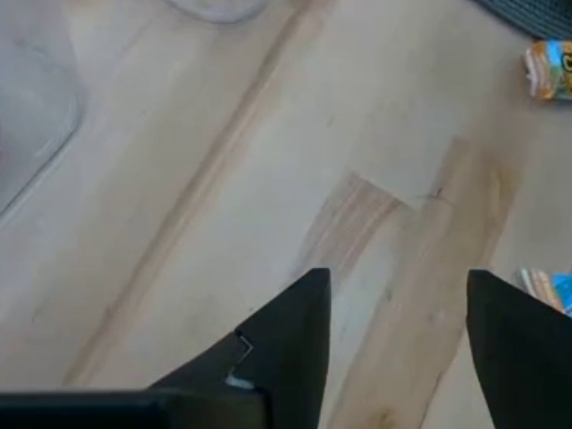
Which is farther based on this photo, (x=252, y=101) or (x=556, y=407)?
(x=252, y=101)

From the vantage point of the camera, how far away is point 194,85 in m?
0.232

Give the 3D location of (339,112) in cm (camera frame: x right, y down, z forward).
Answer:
(2.7, -5.1, 23.9)

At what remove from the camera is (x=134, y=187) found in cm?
21.7

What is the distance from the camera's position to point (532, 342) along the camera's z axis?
0.226 ft

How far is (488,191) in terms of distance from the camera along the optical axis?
0.240 meters

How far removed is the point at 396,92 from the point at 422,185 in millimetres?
51

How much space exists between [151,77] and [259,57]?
0.051 meters

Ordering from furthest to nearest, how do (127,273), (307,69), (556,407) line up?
(307,69)
(127,273)
(556,407)

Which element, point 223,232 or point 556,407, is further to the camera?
point 223,232

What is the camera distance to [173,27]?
237mm

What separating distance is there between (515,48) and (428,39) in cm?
5.5

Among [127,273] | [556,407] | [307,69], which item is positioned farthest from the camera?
[307,69]

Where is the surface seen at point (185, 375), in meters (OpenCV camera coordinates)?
(-0.013, 0.021, 0.065)

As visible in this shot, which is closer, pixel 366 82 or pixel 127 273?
pixel 127 273

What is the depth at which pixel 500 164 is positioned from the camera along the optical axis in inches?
9.65

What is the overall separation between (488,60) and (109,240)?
0.214 meters

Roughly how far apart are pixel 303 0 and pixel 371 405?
20.0 cm

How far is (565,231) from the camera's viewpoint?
24.2 centimetres

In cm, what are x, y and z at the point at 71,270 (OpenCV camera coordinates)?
(-8.4, 2.2, 20.6)

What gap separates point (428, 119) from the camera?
0.804 feet

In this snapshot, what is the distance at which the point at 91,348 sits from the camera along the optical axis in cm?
20.0

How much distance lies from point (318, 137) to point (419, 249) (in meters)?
0.072
